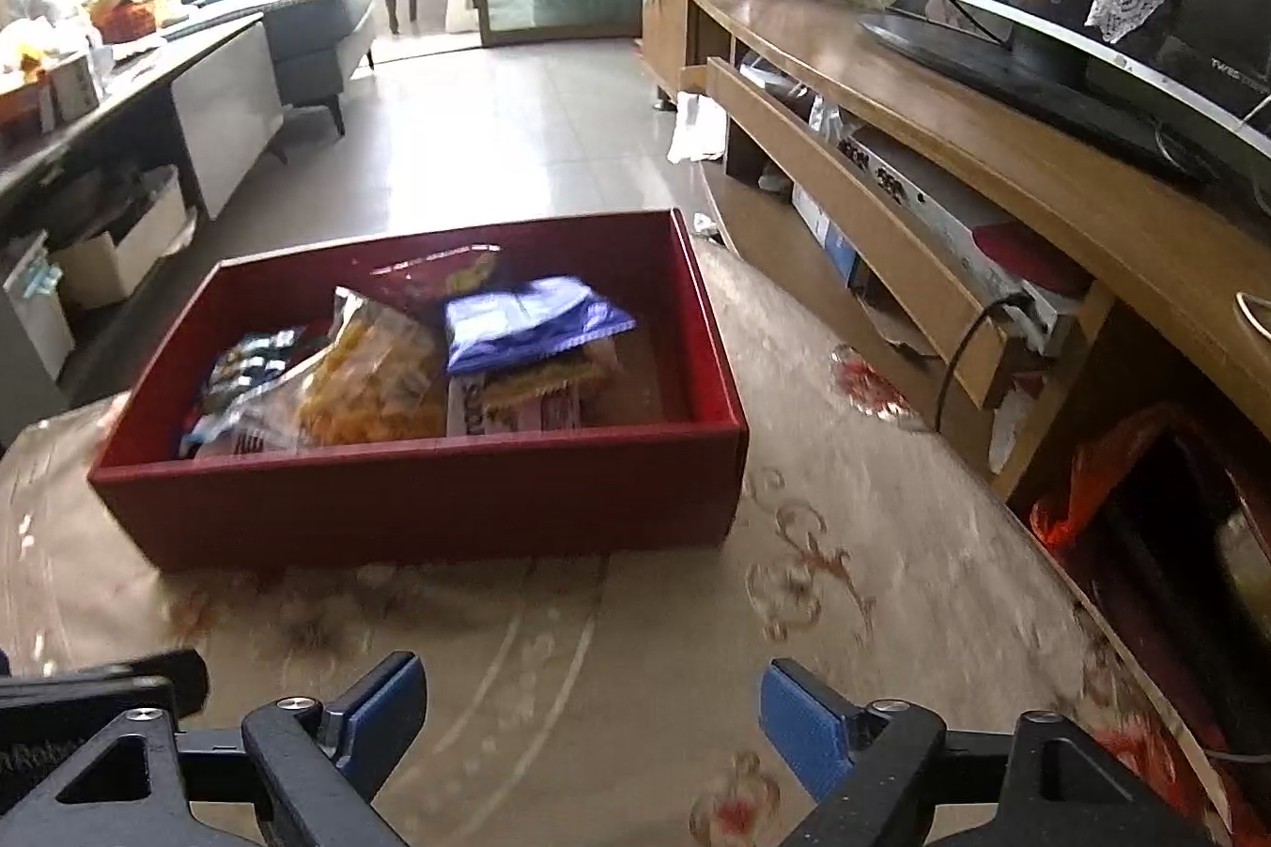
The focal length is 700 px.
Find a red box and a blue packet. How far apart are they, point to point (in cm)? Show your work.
Red box: at (664, 482), depth ≈ 26.3 cm
Blue packet: at (503, 330), depth ≈ 28.3 cm
Offset in the image plane ≈ 9.1 cm
Depth offset = 28.3 - 26.3 = 2.0 cm
Total distance = √(offset in the image plane² + depth offset²) = √(9.1² + 2.0²) = 9.3 cm
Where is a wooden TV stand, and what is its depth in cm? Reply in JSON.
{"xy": [1170, 262], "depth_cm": 26.9}
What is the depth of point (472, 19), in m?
2.333
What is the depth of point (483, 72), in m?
1.860
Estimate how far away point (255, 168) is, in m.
1.399
